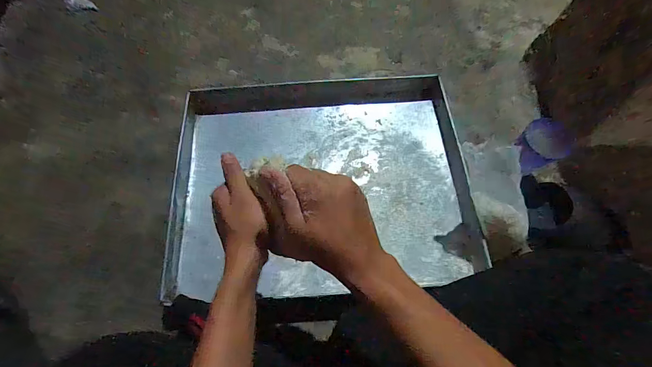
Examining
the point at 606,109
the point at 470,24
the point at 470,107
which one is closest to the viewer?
the point at 606,109

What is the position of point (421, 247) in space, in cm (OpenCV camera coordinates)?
(16.7, 11.2, 59.1)

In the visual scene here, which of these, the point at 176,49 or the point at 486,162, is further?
the point at 176,49

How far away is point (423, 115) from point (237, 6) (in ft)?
1.820

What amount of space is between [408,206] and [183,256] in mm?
406

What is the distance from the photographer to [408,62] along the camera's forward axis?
751mm

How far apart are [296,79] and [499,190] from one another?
1.538 ft

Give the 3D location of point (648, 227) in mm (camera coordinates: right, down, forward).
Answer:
(581, 80, 610)

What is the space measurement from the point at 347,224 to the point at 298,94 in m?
0.482

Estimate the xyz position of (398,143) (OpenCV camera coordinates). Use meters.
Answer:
(0.143, -0.079, 0.673)

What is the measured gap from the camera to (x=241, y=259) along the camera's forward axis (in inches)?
14.19

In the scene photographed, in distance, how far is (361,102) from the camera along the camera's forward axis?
0.716 m

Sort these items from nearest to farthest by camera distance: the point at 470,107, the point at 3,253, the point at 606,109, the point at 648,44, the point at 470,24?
1. the point at 3,253
2. the point at 648,44
3. the point at 606,109
4. the point at 470,107
5. the point at 470,24

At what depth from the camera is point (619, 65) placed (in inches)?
21.54

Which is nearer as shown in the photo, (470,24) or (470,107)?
(470,107)

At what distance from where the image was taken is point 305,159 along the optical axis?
26.26 inches

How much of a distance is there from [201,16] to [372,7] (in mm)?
431

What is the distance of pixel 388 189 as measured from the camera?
637 millimetres

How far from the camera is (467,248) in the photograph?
583 millimetres

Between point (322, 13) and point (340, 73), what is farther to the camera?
point (322, 13)

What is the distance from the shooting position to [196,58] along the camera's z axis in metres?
0.793

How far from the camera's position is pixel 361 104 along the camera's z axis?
0.713 meters

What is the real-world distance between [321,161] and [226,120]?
212 millimetres
